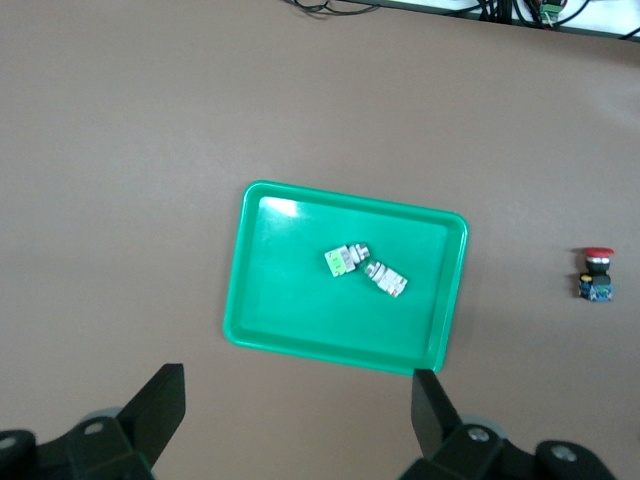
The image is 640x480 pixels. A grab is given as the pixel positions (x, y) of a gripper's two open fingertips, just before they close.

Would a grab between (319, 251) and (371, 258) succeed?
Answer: No

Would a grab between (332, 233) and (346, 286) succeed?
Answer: Yes

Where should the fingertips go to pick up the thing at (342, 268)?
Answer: [[340, 239], [355, 273]]

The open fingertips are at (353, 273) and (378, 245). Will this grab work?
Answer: No

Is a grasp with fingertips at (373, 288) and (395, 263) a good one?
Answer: Yes

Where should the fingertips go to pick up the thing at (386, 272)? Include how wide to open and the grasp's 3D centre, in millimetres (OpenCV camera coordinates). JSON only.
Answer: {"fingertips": [[373, 288], [391, 261]], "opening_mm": 50, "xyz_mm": [90, 47, 590]}

